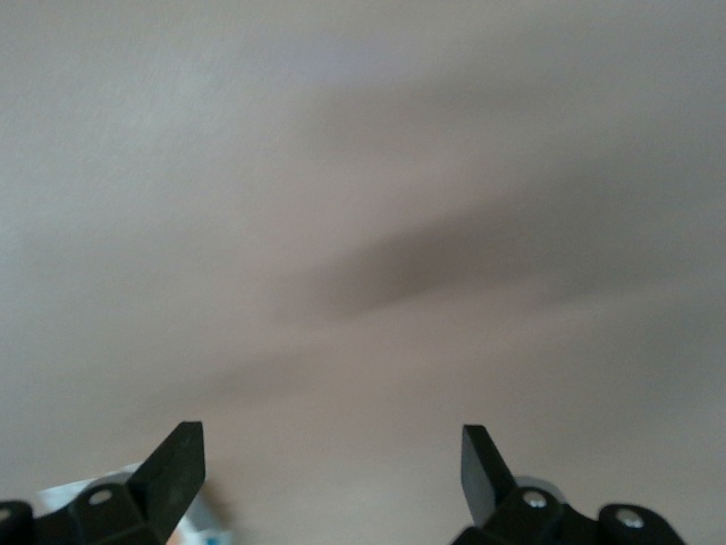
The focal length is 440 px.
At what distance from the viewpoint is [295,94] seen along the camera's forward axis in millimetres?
223

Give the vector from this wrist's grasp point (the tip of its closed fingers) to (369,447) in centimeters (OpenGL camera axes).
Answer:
(1.3, -6.3, -14.7)

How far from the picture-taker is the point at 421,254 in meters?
0.255

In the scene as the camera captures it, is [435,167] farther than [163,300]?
No

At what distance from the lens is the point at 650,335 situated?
27.4 cm

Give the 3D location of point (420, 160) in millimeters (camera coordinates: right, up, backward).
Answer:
(29, 61, -235)

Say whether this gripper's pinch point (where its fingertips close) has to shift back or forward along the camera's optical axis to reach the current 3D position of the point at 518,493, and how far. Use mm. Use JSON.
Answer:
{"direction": "back", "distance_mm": 56}

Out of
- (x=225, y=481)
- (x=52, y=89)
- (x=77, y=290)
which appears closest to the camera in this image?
(x=52, y=89)

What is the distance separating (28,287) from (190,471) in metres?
0.204

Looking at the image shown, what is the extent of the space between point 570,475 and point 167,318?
302 mm

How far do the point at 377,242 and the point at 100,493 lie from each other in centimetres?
17.8

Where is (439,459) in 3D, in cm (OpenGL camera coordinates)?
(5.3, -13.3, -31.4)

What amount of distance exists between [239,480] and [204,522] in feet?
0.153

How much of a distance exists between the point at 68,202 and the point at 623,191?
12.17 inches

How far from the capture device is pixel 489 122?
0.745 ft

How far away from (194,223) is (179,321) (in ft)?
0.218

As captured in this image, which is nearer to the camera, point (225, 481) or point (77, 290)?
point (77, 290)

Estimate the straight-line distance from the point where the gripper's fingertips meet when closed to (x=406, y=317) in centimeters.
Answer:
11.7

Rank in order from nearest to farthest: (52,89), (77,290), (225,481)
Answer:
(52,89) → (77,290) → (225,481)

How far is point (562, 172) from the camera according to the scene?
236mm

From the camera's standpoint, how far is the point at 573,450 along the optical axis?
31.0 cm

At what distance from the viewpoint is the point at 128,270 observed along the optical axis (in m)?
0.260

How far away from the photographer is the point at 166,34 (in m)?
0.213

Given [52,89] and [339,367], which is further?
[339,367]

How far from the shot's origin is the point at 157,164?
0.236 m

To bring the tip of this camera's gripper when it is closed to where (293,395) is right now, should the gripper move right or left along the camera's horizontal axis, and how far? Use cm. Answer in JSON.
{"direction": "left", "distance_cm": 3.8}

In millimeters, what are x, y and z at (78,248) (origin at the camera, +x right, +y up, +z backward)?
(-168, 15, -255)
